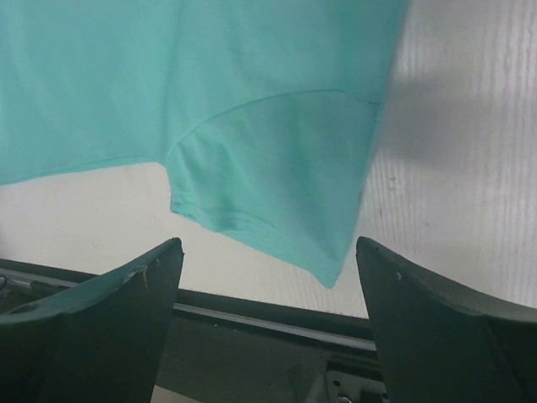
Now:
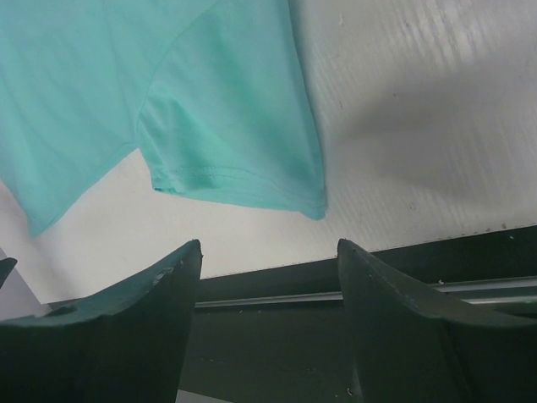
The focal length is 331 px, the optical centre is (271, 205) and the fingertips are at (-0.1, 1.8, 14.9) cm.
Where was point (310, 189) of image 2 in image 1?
[332, 264]
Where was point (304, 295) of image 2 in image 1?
[283, 328]
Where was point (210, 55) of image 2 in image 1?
[282, 132]
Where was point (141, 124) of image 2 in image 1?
[178, 150]
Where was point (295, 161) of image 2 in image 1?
[327, 241]
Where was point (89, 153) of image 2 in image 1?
[93, 144]
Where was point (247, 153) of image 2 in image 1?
[283, 217]
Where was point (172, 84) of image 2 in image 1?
[232, 137]
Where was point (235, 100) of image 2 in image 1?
[291, 177]
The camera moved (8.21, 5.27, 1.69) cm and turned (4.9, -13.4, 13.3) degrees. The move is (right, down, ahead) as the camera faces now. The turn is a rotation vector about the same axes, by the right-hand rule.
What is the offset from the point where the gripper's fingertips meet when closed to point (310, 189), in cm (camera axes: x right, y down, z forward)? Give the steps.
Match in image 1: (332, 264)
Lens distortion: small
Without the rotation = (332, 264) rotated by (-4.9, 13.4, -13.3) degrees = (436, 273)
Parallax in x = 436 - 310 = 126 px
Pixels from centre = 436 - 271 = 165 px
Depth = (focal length * move right - pixels from centre * move ahead) / parallax = (331 * 8.21 - 165 * 1.69) / 126 = (2717.51 - 278.85) / 126 = 2438.66 / 126 = 19.4 cm
Right of the camera = (x - centre x) * depth / focal length = (310 - 271) * 19.4 / 331 = 2.3 cm
Down from the camera = (y - centre y) * depth / focal length = (189 - 205) * 19.4 / 331 = -0.9 cm
Offset = (right, down, depth) - fingertips = (2.3, -0.9, 19.4) - (-0.1, 1.8, 14.9) = (2.4, -2.7, 4.5) cm
Between the fingers? no
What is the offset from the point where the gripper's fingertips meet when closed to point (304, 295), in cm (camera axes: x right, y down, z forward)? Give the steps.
Match in image 1: (283, 328)
Lens distortion: small
Without the rotation = (283, 328) rotated by (-4.9, 13.4, -13.3) degrees = (398, 352)
Parallax in x = 398 - 304 = 94 px
Pixels from centre = 398 - 271 = 127 px
Depth = (focal length * move right - pixels from centre * move ahead) / parallax = (331 * 8.21 - 127 * 1.69) / 94 = (2717.51 - 214.63) / 94 = 2502.88 / 94 = 26.6 cm
Right of the camera = (x - centre x) * depth / focal length = (304 - 271) * 26.6 / 331 = 2.7 cm
Down from the camera = (y - centre y) * depth / focal length = (295 - 205) * 26.6 / 331 = 7.2 cm
Offset = (right, down, depth) - fingertips = (2.7, 7.2, 26.6) - (-0.1, 1.8, 14.9) = (2.8, 5.4, 11.7) cm
Between the fingers? no
